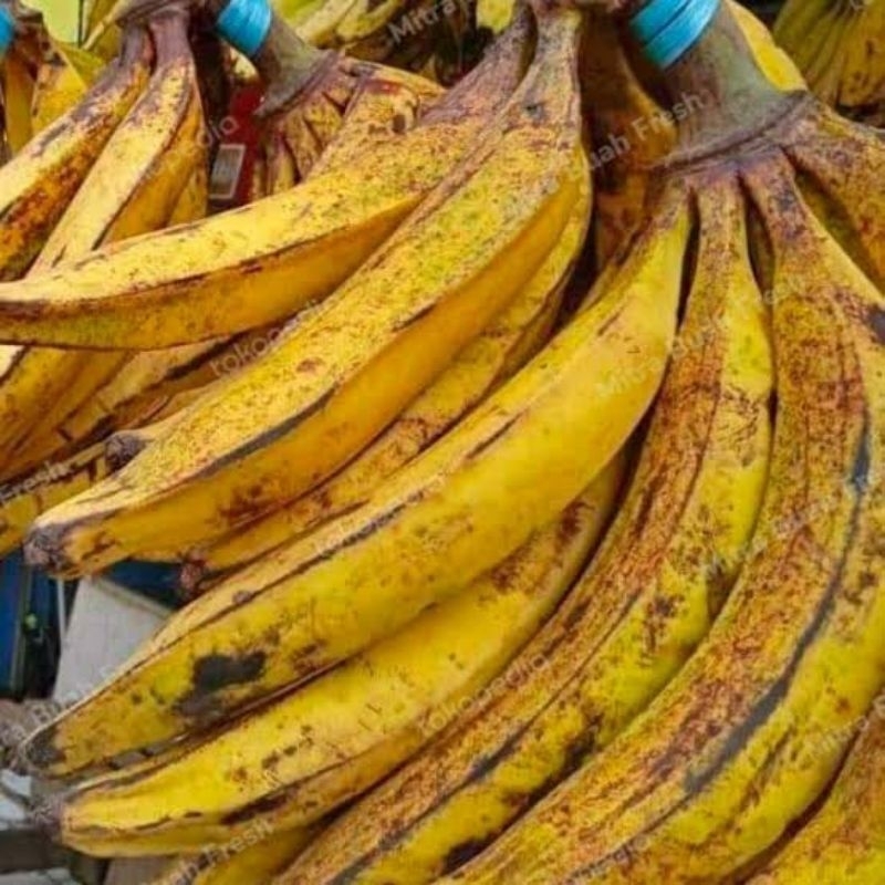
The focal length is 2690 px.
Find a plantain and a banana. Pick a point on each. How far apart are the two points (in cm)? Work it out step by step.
Plantain: at (343, 711), depth ≈ 88.8 cm
Banana: at (405, 526), depth ≈ 85.7 cm
Gap in the image plane ≈ 6.6 cm
Depth gap = 88.8 − 85.7 = 3.1 cm
Total distance = √(gap in the image plane² + depth gap²) = √(6.6² + 3.1²) = 7.3 cm
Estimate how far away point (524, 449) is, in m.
0.870
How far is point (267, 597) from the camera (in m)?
0.866
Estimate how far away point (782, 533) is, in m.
0.881
